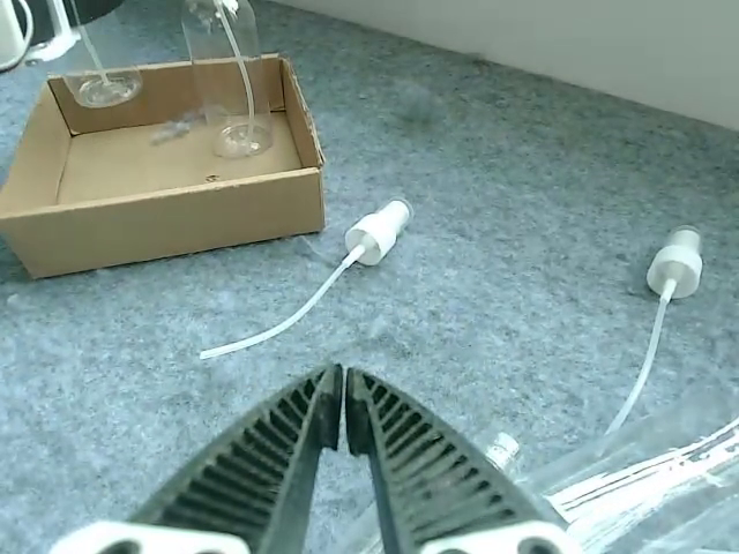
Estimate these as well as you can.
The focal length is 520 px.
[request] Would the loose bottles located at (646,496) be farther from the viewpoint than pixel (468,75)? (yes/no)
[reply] no
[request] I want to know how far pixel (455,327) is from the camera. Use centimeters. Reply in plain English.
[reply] The distance from the camera to pixel (455,327) is 24.9 centimeters.
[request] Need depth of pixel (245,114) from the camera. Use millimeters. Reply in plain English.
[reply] Along the camera's viewing axis, pixel (245,114) is 327 millimeters out.
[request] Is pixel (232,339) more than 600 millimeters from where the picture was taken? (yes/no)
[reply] no
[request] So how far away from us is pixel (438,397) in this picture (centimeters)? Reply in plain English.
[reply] The camera is separated from pixel (438,397) by 22.2 centimeters.
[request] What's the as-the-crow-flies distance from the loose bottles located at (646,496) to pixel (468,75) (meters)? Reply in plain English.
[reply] The straight-line distance between the loose bottles located at (646,496) and pixel (468,75) is 0.348 meters.
